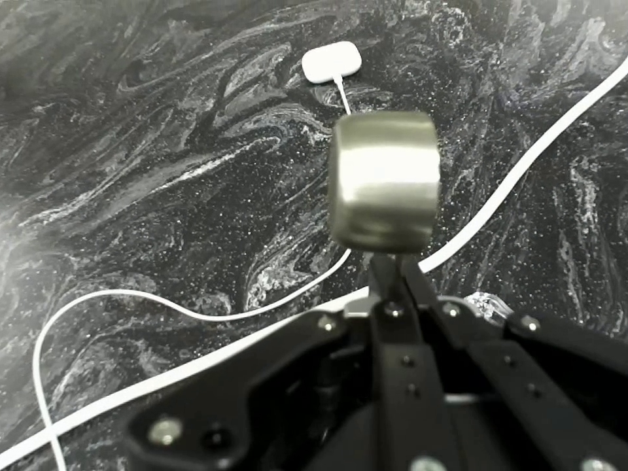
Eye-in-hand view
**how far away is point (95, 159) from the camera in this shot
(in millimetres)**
488 millimetres

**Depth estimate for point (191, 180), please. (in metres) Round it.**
0.44 metres

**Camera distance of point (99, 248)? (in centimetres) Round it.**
41 centimetres

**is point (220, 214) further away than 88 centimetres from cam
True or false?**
false

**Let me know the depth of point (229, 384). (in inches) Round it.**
4 inches

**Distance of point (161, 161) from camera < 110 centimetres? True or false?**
true

